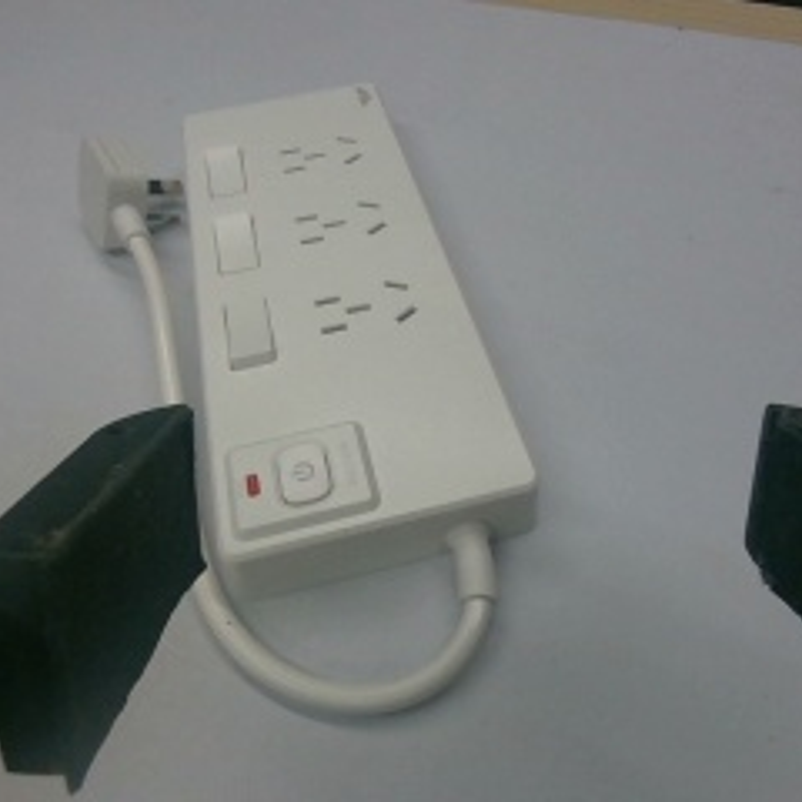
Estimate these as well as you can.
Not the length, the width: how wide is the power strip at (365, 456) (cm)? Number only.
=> 8.5
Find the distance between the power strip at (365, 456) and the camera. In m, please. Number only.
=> 0.200
